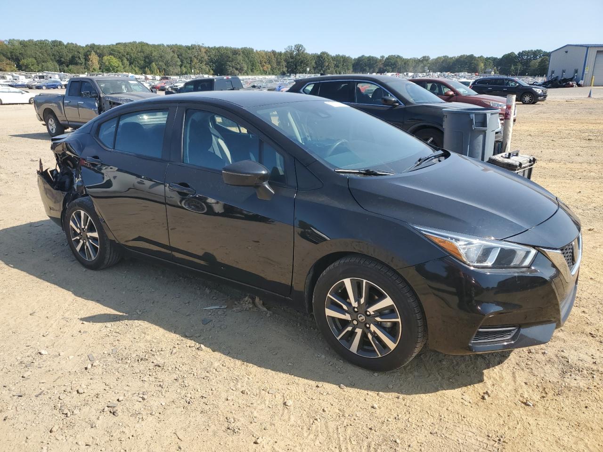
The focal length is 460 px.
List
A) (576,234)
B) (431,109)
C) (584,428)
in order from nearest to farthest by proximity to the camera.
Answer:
(584,428)
(576,234)
(431,109)

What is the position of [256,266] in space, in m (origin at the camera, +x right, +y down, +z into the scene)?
(-0.32, 0.30, 3.38)

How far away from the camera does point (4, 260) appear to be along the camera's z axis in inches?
202

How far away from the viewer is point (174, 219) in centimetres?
376

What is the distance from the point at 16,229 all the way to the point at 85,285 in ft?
7.91

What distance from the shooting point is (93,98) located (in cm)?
1334

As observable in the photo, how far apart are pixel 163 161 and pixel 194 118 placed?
0.44 meters

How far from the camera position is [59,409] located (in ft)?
9.21

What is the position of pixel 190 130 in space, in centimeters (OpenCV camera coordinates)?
(-90, -77, 377)

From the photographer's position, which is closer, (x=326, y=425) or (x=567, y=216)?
(x=326, y=425)

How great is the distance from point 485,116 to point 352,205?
3.50 metres

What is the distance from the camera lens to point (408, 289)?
2701 millimetres

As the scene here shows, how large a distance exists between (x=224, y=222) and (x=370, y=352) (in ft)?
4.57

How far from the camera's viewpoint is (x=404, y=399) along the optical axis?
279 cm

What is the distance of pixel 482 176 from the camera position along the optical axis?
3389mm

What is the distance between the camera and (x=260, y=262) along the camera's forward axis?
3342 millimetres

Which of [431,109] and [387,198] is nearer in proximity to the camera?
[387,198]

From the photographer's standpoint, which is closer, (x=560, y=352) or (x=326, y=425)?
(x=326, y=425)

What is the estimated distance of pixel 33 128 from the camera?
1777 centimetres

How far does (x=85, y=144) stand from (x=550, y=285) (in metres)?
4.16

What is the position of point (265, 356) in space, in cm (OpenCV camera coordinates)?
(-25, 91, 326)

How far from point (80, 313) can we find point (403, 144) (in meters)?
3.07

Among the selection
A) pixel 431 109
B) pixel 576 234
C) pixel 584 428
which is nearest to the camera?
pixel 584 428
